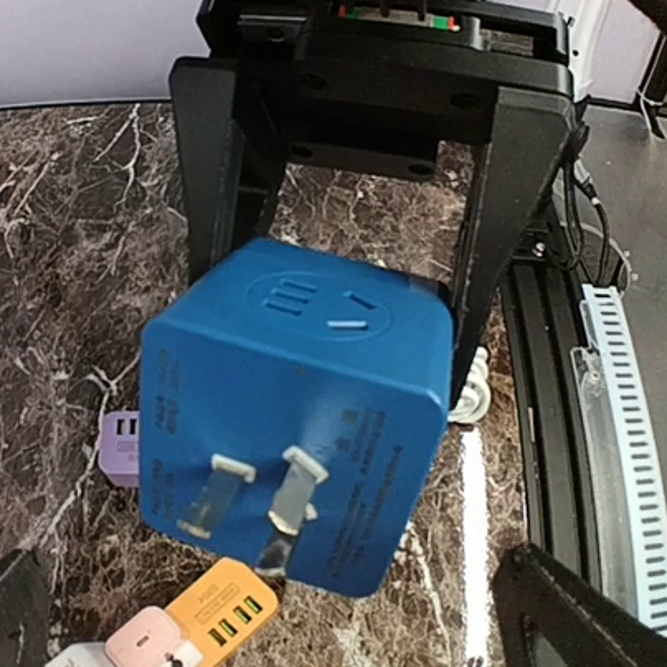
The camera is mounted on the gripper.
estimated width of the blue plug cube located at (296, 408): 59 millimetres
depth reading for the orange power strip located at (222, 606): 315 millimetres
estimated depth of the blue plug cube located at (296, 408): 101 millimetres
